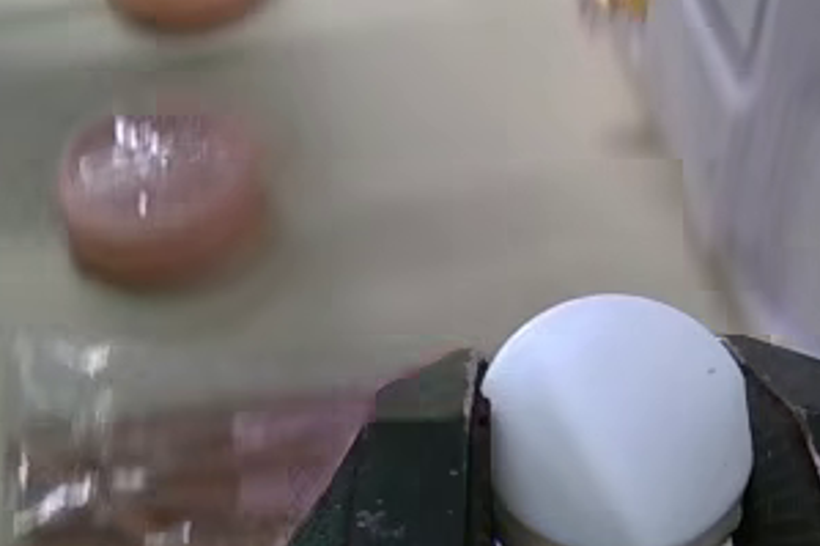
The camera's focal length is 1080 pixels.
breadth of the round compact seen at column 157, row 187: 5 centimetres.
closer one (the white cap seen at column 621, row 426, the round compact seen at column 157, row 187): The white cap.
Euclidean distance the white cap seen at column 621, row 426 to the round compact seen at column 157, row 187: 21 centimetres.
